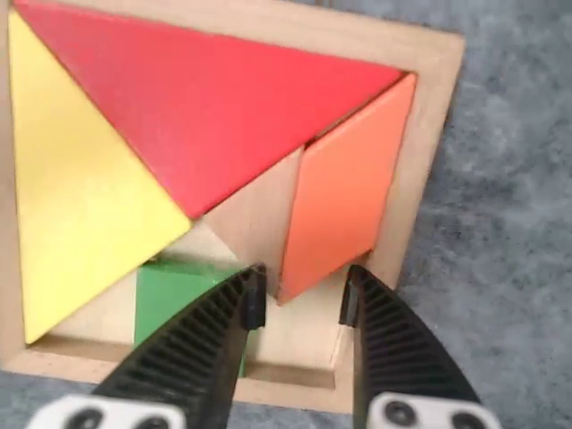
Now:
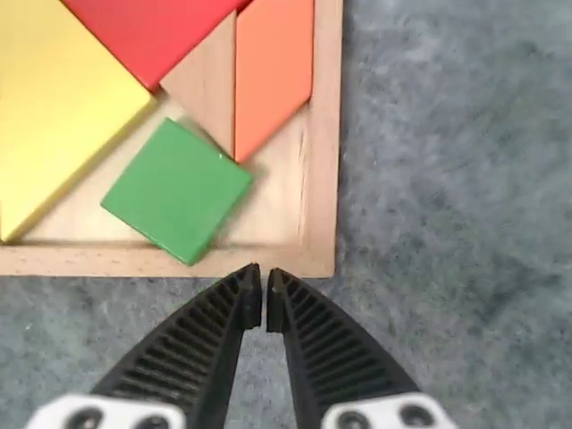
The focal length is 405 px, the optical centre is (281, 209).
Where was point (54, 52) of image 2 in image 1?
[82, 169]
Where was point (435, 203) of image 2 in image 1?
[489, 350]
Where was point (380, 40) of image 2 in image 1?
[471, 181]
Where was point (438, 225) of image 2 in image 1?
[486, 370]
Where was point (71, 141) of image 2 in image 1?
[102, 263]
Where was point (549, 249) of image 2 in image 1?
out of view
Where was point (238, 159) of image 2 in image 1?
[280, 298]
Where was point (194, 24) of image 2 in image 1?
[250, 157]
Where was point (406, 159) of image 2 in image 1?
[468, 307]
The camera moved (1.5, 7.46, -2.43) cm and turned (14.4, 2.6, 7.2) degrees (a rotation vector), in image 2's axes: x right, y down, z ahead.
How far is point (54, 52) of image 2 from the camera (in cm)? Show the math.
In image 1: (82, 169)
Lens distortion: small
Without the rotation = (82, 169) rotated by (-14.4, -2.6, -7.2) degrees = (58, 299)
Parallax in y = 299 − 52 = 247 px
Pixels from centre = 299 − 209 = 90 px
Depth = (focal length × move down − pixels from centre × move ahead) ÷ parallax = (405 × 7.46 − 90 × (-2.43)) ÷ 247 = (3021.3 − (-218.7)) ÷ 247 = 3240 ÷ 247 = 13.1 cm
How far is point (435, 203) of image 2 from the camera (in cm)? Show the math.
In image 1: (489, 350)
Lens distortion: small
Without the rotation = (489, 350) rotated by (-14.4, -2.6, -7.2) degrees = (514, 442)
Parallax in y = 442 − 203 = 239 px
Pixels from centre = 442 − 209 = 233 px
Depth = (focal length × move down − pixels from centre × move ahead) ÷ parallax = (405 × 7.46 − 233 × (-2.43)) ÷ 239 = (3021.3 − (-566.19)) ÷ 239 = 3587.49 ÷ 239 = 15.0 cm
